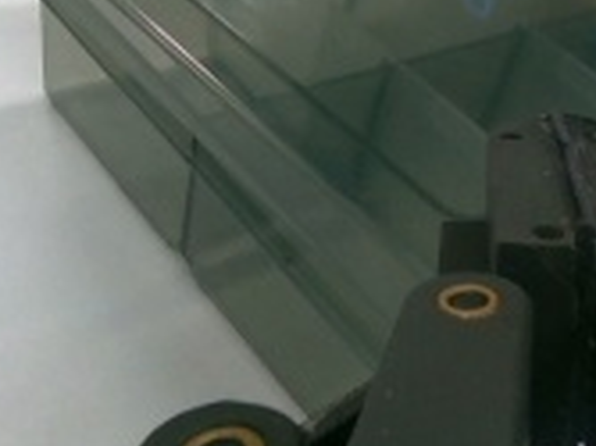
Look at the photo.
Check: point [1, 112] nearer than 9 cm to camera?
No.

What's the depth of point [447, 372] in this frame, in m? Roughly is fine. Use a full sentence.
From the lens, point [447, 372] is about 0.06 m away.

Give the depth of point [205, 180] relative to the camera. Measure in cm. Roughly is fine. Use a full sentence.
Point [205, 180] has a depth from the camera of 14 cm.

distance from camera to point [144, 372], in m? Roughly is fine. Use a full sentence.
Point [144, 372] has a depth from the camera of 0.15 m.

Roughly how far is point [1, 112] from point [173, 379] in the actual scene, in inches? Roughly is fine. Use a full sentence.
Point [1, 112] and point [173, 379] sit about 3 in from each other.

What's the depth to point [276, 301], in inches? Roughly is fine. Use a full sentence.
Relative to the camera, point [276, 301] sits at a depth of 5 in.

